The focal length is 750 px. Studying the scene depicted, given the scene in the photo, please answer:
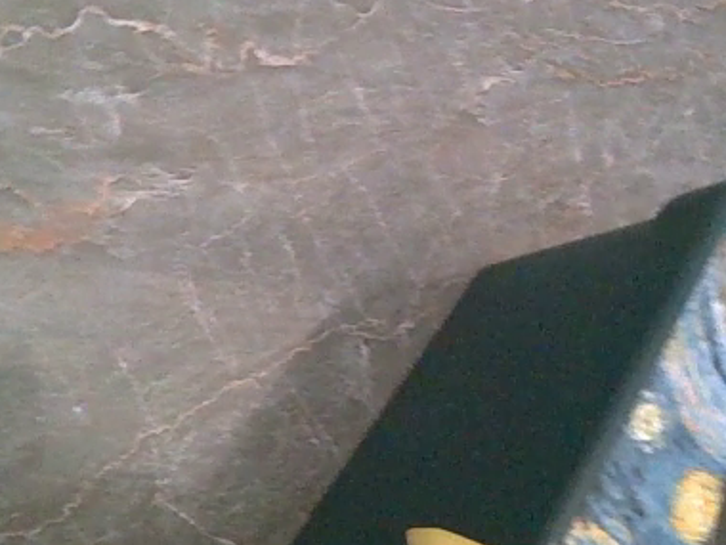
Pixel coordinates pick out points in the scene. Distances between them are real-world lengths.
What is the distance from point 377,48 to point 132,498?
11.9 centimetres

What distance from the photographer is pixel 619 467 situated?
0.103 metres

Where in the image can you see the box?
(533,391)

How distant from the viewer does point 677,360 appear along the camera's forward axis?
0.112m

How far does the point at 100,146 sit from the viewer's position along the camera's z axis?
5.98 inches

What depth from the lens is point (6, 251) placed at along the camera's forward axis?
0.140m

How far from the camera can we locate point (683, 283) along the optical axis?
0.384 ft

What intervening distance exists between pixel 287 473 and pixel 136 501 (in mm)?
32

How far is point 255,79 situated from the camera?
0.171 m

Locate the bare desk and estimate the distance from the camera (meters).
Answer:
(149,123), 0.157 meters

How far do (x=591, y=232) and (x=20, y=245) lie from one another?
0.485 feet

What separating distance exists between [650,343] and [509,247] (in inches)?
3.46

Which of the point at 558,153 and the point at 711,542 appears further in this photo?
the point at 558,153

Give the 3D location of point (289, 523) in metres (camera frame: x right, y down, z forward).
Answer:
(-0.015, 0.053, 0.157)

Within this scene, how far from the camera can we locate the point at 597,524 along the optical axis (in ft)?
0.326

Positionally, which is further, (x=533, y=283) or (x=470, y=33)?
(x=470, y=33)

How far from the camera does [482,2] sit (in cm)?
20.7

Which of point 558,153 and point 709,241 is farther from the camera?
point 558,153

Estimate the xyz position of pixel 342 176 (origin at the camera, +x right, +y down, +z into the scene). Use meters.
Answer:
(-0.005, -0.022, 0.177)
